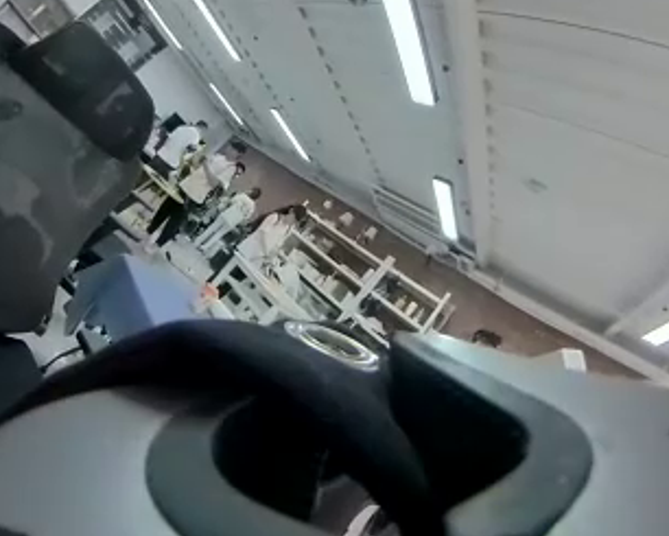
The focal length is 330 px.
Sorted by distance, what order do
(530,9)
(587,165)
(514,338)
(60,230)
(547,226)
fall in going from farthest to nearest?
(514,338) > (547,226) > (587,165) > (530,9) > (60,230)

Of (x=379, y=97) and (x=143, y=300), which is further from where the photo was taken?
(x=379, y=97)

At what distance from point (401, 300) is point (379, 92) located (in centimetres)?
283.9

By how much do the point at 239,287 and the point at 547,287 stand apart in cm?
413.6

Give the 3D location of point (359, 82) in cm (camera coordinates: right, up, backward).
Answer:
(26.3, 205.1, -325.9)

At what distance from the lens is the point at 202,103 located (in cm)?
546.1

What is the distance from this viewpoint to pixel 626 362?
3578mm

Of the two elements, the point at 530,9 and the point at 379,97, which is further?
the point at 379,97

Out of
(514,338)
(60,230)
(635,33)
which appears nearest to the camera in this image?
(60,230)

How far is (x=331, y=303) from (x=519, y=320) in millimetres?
2717

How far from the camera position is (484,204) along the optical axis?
3476 mm

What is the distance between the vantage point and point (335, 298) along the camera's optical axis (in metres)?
5.085

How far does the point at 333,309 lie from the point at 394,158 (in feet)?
7.704

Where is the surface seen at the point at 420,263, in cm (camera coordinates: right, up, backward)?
(131.3, 3.9, -500.7)

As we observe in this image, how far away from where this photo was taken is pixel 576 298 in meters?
4.042

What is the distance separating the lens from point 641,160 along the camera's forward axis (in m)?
1.648

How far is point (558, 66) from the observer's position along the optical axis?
1.529 meters

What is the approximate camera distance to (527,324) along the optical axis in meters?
4.352

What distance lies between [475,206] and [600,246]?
1388mm

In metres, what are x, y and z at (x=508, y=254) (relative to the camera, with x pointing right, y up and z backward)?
(2.462, 0.099, -4.393)

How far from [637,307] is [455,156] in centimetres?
262.8

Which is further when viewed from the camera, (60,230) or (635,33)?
(635,33)

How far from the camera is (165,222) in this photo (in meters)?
3.926
